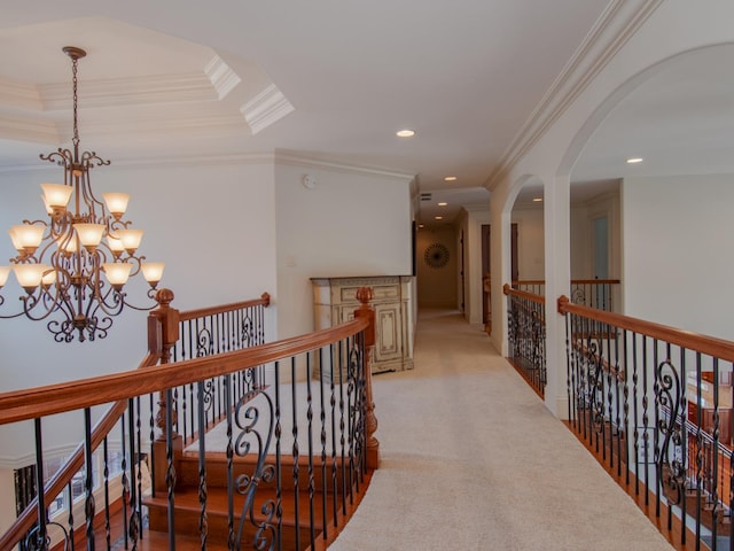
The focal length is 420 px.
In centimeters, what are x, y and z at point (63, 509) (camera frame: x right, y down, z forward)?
(-381, 293, 531)

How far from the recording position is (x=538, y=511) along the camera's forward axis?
2.13 m

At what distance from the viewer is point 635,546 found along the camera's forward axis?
72.2 inches

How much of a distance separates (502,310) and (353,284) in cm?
225

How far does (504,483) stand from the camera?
7.85 feet

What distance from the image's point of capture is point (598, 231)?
8797mm

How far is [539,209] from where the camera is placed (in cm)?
870

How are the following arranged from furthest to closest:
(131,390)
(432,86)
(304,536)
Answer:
(432,86) > (304,536) > (131,390)

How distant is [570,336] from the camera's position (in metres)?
3.40

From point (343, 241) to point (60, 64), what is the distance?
3044 mm

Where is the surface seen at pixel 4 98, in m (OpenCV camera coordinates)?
(-3.09, -1.51, 3.60)

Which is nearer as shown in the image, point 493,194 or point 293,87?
point 293,87

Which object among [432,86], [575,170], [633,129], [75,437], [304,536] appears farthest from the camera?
[575,170]

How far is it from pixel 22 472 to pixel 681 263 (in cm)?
940

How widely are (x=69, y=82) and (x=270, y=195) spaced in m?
1.93

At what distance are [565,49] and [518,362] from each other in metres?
3.61

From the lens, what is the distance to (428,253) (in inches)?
498

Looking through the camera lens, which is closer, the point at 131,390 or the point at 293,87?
the point at 131,390

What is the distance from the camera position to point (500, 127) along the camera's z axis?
3836 mm

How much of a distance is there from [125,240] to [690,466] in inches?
237

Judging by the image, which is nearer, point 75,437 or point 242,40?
point 242,40

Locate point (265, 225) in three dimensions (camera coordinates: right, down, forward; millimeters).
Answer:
(-1097, -539, 4570)

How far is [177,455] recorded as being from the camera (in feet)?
9.33
